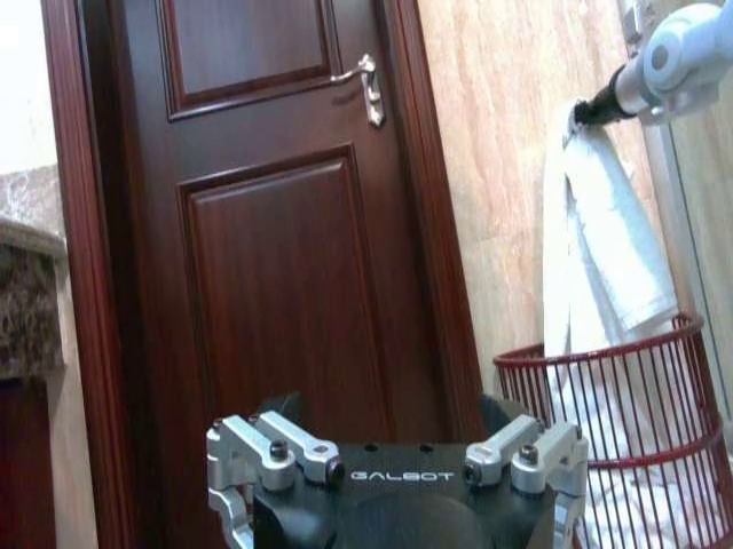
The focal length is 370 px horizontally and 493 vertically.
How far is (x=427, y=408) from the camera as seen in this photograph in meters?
0.908

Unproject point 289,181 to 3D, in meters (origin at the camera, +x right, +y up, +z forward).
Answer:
(-0.203, 0.186, 0.933)

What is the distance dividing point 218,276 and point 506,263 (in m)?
0.682

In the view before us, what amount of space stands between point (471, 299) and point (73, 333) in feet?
2.799

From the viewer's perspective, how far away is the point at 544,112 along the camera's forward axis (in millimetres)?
872

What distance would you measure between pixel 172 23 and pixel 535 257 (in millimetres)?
997

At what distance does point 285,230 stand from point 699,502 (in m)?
0.890

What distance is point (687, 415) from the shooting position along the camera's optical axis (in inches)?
24.35

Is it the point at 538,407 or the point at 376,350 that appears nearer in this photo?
the point at 538,407

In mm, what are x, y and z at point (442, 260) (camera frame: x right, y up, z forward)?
(158, 33, 819)

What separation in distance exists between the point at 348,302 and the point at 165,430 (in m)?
0.485

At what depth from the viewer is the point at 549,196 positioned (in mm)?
747

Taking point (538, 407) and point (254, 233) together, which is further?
point (254, 233)

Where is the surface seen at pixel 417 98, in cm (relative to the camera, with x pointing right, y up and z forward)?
(10.7, 31.1, 84.9)

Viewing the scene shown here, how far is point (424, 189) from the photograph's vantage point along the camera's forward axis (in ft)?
2.745

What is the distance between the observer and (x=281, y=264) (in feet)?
3.013

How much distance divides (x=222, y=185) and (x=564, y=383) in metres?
0.818

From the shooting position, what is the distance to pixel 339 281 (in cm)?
92.3

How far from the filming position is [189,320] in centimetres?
89.4

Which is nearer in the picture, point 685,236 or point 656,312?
point 656,312

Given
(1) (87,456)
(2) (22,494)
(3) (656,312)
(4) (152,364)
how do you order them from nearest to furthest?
(3) (656,312), (2) (22,494), (1) (87,456), (4) (152,364)

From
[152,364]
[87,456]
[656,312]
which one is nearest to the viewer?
[656,312]

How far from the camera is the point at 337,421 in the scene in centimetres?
90.3
